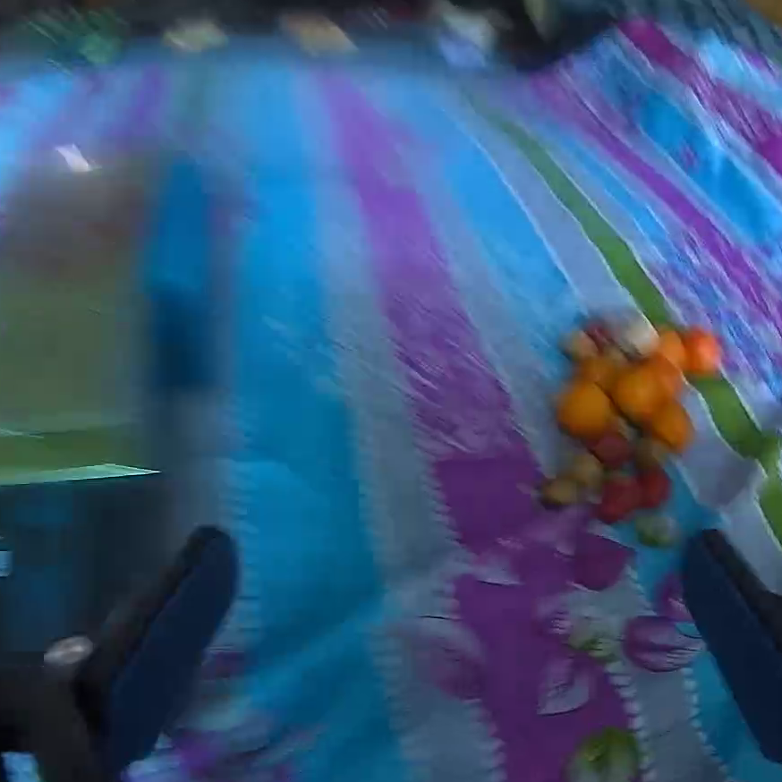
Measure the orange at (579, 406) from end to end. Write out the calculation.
Actual size ≈ 3.9 cm
Endpoints: (564, 391), (604, 431)
Size in the image = √((604 − 564)² + (431 − 391)²) = 57 px
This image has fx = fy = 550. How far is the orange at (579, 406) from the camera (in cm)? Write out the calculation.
Depth = focal length × actual size / size in the image = 550 × 3.9 / 57 = 37.6 cm
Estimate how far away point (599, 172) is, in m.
0.73
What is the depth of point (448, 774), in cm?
21.0
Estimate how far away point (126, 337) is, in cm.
20.8
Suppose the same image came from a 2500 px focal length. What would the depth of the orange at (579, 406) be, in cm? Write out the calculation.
Depth = focal length × actual size / size in the image = 2500 × 3.9 / 57 = 171.1 cm
